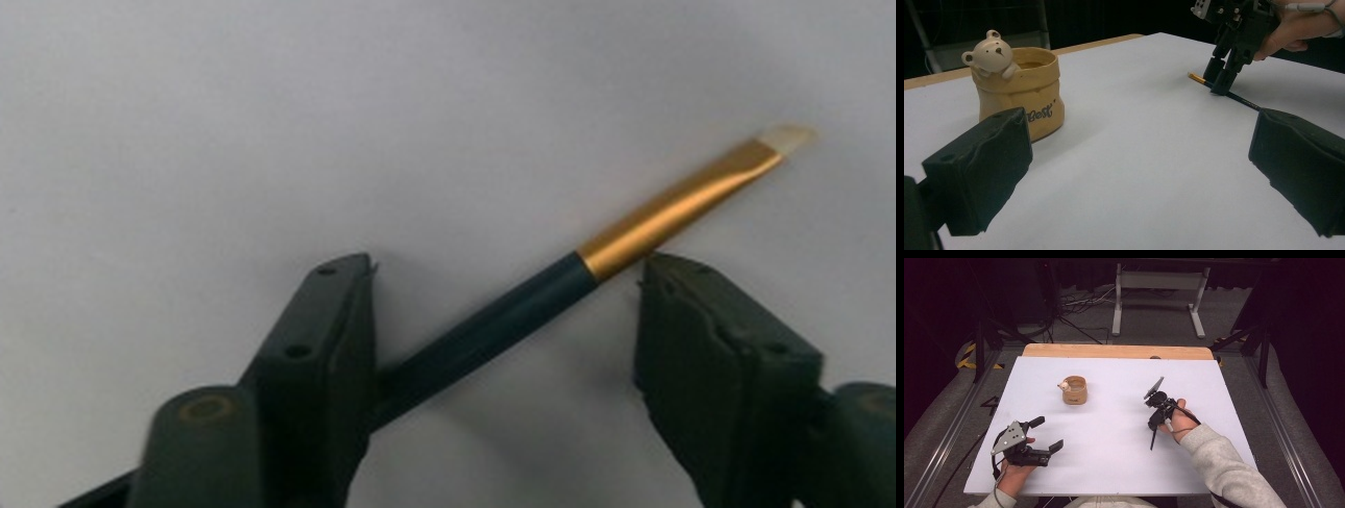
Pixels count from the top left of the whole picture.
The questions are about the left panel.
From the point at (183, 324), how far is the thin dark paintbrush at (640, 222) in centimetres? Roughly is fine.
8 centimetres
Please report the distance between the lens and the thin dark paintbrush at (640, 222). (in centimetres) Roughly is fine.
10 centimetres
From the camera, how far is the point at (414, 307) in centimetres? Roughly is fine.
11 centimetres
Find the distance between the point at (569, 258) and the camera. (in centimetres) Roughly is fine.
11 centimetres
